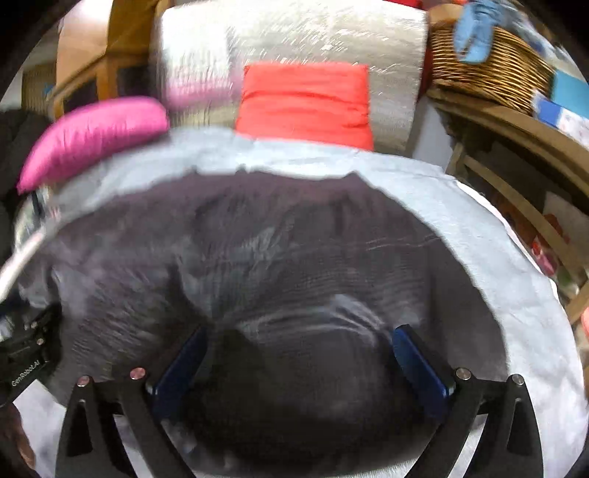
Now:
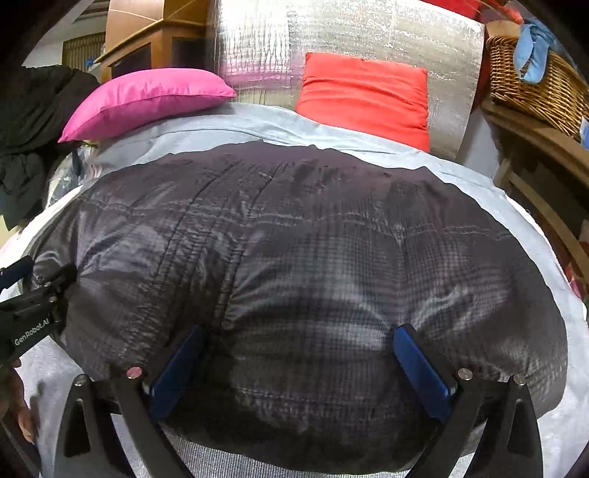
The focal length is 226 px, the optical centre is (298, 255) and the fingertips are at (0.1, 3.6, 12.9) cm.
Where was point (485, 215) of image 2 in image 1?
[404, 218]
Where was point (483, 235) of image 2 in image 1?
[401, 243]
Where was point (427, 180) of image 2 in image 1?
[351, 188]
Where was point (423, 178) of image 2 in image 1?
[349, 186]
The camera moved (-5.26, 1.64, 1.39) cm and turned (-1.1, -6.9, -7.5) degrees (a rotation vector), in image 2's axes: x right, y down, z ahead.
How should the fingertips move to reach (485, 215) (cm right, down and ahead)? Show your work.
Match in image 1: (404, 218)
Lens distortion: too large to triangulate
Depth by eye: about 16.1 cm
Right of the camera: about 18.1 cm
Down from the camera: about -3.9 cm
Offset = (right, down, depth) - fingertips = (18.1, -3.9, 16.1) - (0.1, 3.6, 12.9) = (18.0, -7.5, 3.2) cm
Between the fingers? no
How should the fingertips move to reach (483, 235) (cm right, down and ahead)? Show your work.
Match in image 1: (401, 243)
Lens distortion: too large to triangulate
Depth by eye: about 13.5 cm
Right of the camera: about 14.7 cm
Down from the camera: about -1.6 cm
Offset = (right, down, depth) - fingertips = (14.7, -1.6, 13.5) - (0.1, 3.6, 12.9) = (14.6, -5.2, 0.6) cm
Between the fingers? no
